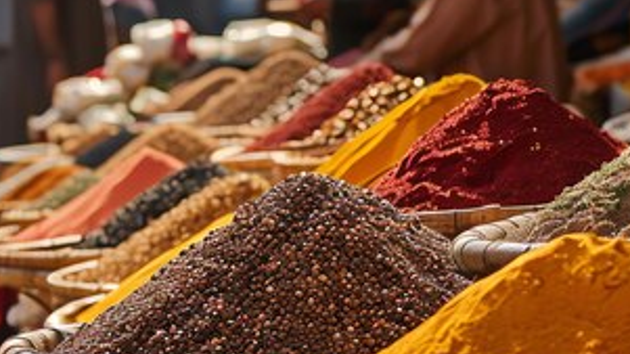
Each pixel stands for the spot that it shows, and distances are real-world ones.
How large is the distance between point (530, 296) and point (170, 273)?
2.82 ft

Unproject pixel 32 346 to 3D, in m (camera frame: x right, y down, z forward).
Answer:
(-0.38, 0.23, 3.36)

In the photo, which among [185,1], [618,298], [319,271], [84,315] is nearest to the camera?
[618,298]

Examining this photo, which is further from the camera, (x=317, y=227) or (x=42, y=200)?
(x=42, y=200)

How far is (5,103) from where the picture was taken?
1090 cm

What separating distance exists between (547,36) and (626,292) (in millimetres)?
3944

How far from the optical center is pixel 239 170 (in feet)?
16.6

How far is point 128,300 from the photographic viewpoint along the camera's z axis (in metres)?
3.27

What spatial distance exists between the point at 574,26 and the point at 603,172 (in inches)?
206

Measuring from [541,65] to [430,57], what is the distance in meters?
0.35

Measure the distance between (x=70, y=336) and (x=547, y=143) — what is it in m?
0.84

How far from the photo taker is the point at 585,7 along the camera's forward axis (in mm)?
8608

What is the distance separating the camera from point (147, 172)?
5.28 metres

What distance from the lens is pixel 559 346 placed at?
7.90ft

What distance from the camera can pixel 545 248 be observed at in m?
2.54

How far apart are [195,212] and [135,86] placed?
5.12 meters

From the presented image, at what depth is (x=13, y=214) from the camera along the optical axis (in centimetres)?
582

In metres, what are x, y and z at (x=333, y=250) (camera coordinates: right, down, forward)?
(0.02, 0.09, 3.06)

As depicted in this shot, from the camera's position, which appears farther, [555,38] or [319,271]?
[555,38]

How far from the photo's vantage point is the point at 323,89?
5.78 m

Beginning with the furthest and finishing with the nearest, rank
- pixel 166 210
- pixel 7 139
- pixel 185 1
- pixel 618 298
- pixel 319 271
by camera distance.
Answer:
pixel 185 1 > pixel 7 139 > pixel 166 210 > pixel 319 271 > pixel 618 298

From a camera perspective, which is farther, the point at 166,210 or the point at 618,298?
the point at 166,210

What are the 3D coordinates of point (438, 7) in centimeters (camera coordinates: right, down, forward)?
(31, -42, 622)
